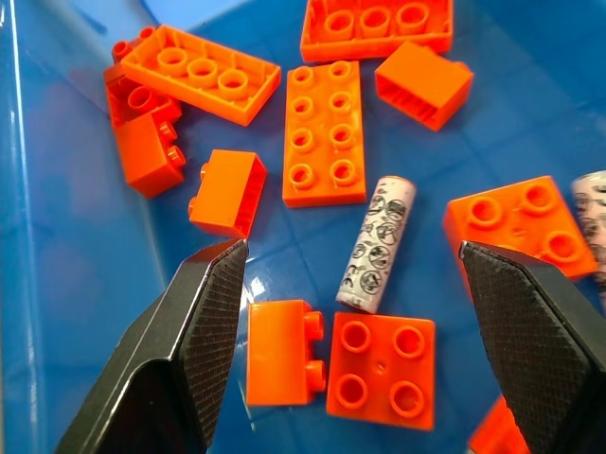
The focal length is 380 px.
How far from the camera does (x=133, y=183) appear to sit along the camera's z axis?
0.514 ft

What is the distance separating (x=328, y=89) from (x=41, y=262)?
0.124 meters

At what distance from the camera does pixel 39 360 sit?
3.33 inches

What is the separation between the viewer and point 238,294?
9.3 cm

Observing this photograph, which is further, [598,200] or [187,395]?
[598,200]

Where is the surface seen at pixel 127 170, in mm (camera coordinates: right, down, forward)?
(-73, -24, 158)

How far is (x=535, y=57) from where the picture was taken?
0.157 meters

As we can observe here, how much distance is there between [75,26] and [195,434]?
0.197 m

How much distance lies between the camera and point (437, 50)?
0.530ft

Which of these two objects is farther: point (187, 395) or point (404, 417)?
point (404, 417)

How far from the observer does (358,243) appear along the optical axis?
0.135 m

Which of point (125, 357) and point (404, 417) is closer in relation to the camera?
point (125, 357)

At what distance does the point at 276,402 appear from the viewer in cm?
11.3

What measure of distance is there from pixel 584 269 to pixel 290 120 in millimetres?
117

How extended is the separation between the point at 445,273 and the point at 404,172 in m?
0.043

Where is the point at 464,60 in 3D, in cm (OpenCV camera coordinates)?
(7.3, -7.4, 16.4)

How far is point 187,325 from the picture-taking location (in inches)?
2.49

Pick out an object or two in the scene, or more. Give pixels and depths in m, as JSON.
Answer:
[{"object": "battery", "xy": [376, 244], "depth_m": 0.130}, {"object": "long brick", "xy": [324, 131], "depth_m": 0.154}, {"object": "square brick", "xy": [382, 372], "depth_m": 0.114}]
